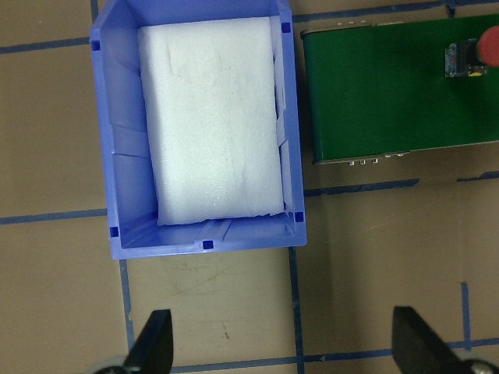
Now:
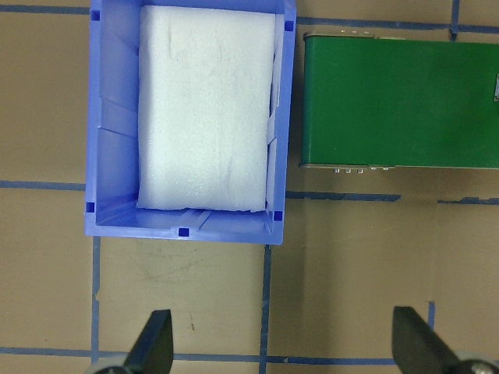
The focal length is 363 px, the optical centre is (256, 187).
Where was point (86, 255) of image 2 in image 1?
[115, 278]
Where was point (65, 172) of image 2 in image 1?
[84, 199]
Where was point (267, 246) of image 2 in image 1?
[291, 248]
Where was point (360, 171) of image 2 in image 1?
[375, 161]
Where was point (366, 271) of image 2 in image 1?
[393, 260]
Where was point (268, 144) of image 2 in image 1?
[279, 146]
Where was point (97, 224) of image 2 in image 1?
[123, 247]
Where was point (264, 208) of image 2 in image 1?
[283, 210]
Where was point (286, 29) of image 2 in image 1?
[283, 31]
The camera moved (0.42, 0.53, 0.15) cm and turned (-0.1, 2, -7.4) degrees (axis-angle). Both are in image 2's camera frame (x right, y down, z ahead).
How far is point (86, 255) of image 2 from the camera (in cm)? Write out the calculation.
Same point in image 1: (115, 278)
Lens distortion: small
With the camera's turn undone = (115, 278) rotated by (0.1, -2, 7.4) degrees = (90, 259)
Parallax in x = 90 - 86 = 4 px, too small to triangulate
Estimated depth ≈ 51.9 cm
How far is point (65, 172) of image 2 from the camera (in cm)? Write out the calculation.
Same point in image 1: (84, 199)
Lens distortion: small
With the camera's turn undone = (84, 199) rotated by (0.1, -2, 7.4) degrees = (68, 175)
Parallax in x = 68 - 65 = 3 px, too small to triangulate
Estimated depth ≈ 51.7 cm
